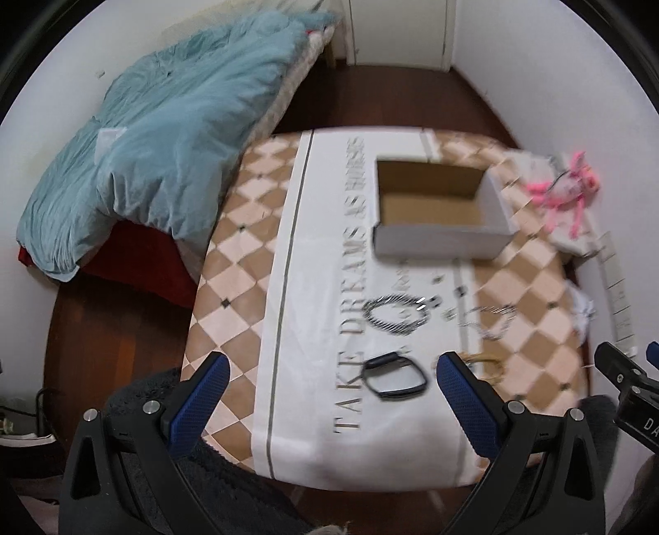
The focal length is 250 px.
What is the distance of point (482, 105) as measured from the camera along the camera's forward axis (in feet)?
3.833

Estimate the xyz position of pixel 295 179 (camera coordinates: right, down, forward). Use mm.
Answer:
(-59, -169, 400)

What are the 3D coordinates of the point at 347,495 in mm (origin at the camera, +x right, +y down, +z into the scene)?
(47, 613, 521)

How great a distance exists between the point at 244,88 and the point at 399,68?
6.353 feet

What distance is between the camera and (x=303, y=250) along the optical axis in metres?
0.339

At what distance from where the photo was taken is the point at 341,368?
0.271 metres

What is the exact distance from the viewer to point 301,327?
11.64 inches

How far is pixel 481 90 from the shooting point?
112.5 centimetres

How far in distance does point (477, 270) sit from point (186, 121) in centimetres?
50.7

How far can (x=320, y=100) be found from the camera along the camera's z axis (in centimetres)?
131.1

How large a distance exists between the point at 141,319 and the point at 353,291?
3.172ft

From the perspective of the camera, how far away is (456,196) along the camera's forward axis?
0.346 metres

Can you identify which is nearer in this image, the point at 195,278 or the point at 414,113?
the point at 195,278

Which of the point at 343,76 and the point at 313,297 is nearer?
the point at 313,297

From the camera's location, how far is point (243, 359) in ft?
0.936

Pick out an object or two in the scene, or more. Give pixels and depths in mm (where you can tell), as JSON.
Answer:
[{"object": "table", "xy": [246, 255], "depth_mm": 346}, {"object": "thick chain bracelet", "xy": [393, 315]}, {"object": "black band", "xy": [393, 377]}, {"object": "box", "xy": [438, 241], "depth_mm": 276}]

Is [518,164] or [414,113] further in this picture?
[414,113]

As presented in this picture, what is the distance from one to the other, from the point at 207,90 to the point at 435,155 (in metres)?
0.478
